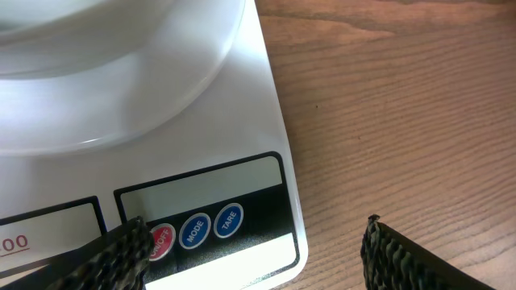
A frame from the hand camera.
Query: Where is the white scale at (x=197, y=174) left-right relative to the gripper fingers, and how far?
Result: left by 1.0in
Query: Should the TCP slide left or right to align with the red button?
Result: left
Query: Using the camera on my hand, how far up or down is the white scale from where I point?
Result: up by 0.6in
Query: Looking down the gripper's axis, how far ahead of the tips is the red button?
Result: ~0.2in
